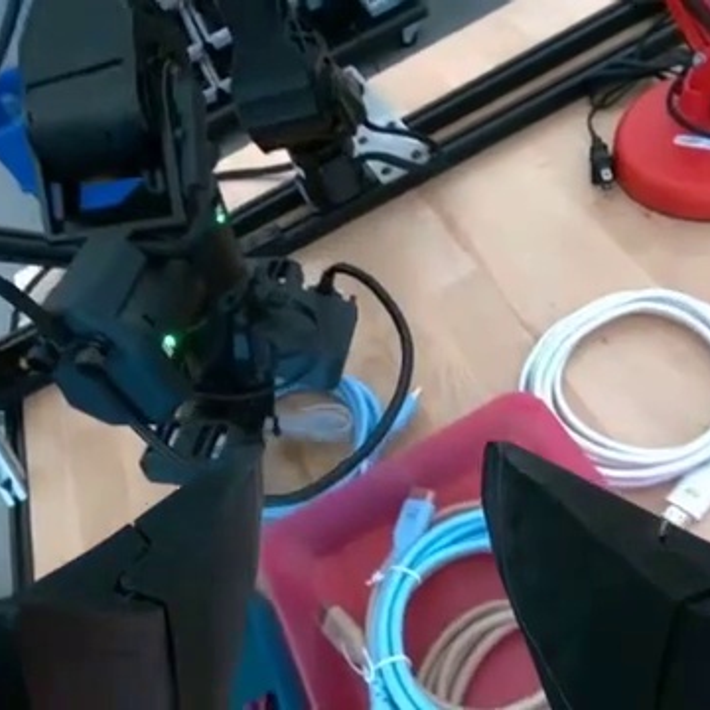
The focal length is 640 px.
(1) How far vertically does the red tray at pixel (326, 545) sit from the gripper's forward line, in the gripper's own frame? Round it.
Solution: 0.20 metres down
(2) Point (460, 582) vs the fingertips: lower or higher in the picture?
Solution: lower
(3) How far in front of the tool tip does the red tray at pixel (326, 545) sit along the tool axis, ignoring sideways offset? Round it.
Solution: 0.25 metres
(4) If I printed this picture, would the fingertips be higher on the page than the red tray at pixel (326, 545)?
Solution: yes
